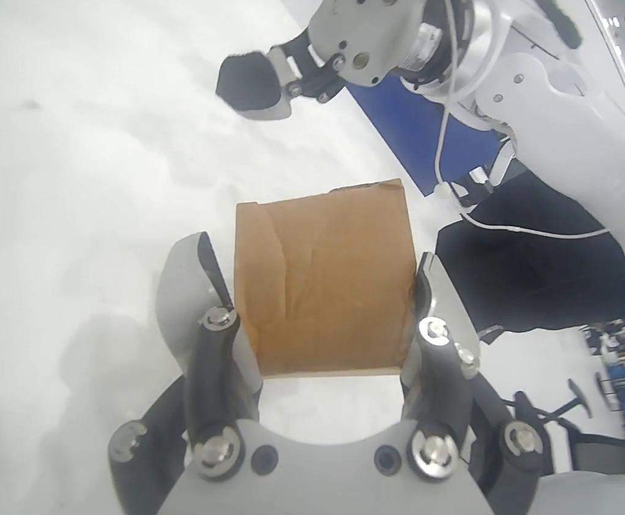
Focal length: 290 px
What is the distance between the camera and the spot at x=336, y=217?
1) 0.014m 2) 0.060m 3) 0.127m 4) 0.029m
3
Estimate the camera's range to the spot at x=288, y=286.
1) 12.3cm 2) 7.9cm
1
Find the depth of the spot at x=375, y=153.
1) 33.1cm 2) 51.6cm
2
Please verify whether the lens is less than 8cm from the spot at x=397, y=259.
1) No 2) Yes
1
